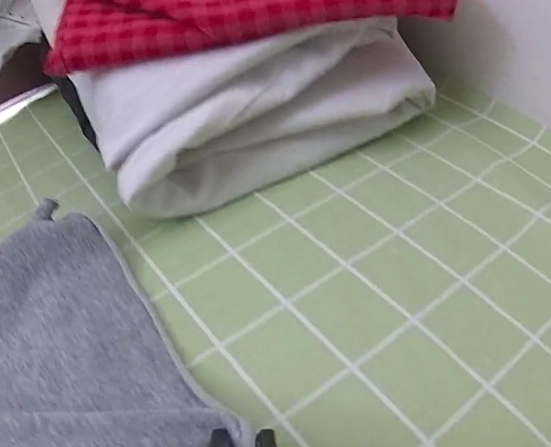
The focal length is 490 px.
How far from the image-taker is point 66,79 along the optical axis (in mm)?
396

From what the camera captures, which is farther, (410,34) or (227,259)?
(410,34)

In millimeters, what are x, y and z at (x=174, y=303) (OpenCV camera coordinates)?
(-51, 39, 241)

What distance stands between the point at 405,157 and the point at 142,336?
0.200 meters

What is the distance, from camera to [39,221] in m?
0.271

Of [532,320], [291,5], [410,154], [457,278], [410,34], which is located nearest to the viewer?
[532,320]

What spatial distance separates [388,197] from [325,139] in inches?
2.21

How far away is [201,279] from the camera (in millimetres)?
251

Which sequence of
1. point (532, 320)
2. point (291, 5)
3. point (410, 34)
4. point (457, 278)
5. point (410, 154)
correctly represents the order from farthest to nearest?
point (410, 34) > point (410, 154) > point (291, 5) > point (457, 278) > point (532, 320)

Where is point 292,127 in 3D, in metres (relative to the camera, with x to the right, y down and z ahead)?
(0.010, -0.058, 0.294)

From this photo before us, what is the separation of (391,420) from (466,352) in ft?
0.159

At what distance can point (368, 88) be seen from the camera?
1.001ft

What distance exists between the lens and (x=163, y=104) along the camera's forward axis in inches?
10.37

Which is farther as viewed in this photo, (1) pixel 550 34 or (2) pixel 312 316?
(1) pixel 550 34

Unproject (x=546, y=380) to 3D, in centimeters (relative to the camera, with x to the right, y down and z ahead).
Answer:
(12.1, 6.3, 18.6)

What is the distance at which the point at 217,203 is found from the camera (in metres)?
0.291

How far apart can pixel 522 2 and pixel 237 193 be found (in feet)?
0.793

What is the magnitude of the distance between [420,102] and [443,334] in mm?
184

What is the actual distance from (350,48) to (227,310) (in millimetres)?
178

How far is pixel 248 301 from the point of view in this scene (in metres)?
0.237

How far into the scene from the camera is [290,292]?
9.37 inches

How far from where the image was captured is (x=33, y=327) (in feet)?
0.751

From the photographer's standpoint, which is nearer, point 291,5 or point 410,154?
point 291,5
